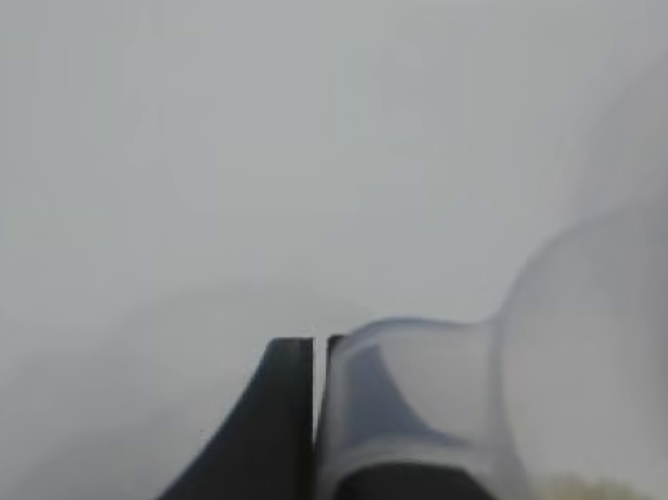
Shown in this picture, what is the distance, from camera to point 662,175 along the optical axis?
0.771 ft

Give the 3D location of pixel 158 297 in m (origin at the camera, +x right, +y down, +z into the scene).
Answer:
(-0.045, 0.012, 0.217)

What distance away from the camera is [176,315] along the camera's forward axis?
0.698ft

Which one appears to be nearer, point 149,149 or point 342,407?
point 342,407

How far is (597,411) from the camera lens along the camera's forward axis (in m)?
0.194

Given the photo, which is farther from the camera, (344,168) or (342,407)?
(344,168)

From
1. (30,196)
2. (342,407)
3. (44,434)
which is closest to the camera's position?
(342,407)

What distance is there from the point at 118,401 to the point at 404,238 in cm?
8.3

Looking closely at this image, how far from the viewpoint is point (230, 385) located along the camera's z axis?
0.200 m

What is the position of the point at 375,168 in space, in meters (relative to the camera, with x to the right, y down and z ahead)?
(0.012, -0.024, 0.242)

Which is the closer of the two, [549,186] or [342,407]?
[342,407]

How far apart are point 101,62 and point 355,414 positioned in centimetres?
21.7

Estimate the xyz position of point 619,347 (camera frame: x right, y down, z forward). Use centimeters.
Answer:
(6.8, 2.3, 20.3)

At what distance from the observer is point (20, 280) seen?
8.75 inches

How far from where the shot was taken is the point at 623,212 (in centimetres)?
22.7

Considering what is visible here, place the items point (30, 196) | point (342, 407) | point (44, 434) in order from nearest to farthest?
point (342, 407) → point (44, 434) → point (30, 196)

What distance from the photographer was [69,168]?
248mm

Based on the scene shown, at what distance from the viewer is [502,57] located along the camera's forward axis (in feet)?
0.891

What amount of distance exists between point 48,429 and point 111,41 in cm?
14.7

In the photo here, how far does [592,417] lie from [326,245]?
78 millimetres

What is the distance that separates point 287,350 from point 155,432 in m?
0.090

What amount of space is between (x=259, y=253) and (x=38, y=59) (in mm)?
119

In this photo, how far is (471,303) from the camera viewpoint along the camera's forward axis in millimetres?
211
